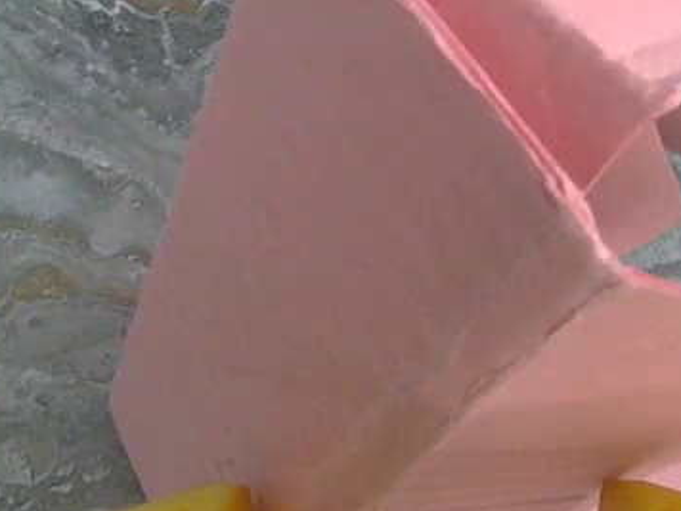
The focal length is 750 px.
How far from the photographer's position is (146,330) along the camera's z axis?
11.6 centimetres

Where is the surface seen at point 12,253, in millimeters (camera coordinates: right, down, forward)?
(-62, 0, 149)

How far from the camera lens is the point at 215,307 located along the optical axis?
94mm

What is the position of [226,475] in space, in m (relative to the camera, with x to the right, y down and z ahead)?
(-0.015, 0.030, 0.104)

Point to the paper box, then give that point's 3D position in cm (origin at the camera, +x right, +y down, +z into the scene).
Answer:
(366, 224), at (0.2, -0.3, 6.5)

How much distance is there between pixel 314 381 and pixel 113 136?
4.22 inches

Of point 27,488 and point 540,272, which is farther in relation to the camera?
point 27,488

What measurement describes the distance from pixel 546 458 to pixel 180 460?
0.06 meters

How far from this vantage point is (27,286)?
0.15 meters

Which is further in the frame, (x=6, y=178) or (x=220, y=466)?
(x=6, y=178)

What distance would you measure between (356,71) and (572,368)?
0.098ft

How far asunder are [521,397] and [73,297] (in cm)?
11.2

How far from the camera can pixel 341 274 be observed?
70 millimetres

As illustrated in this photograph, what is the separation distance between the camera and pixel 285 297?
79 millimetres

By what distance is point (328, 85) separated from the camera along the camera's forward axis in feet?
0.21

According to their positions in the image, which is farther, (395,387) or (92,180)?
(92,180)

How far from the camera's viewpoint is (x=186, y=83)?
180mm

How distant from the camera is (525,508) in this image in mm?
93
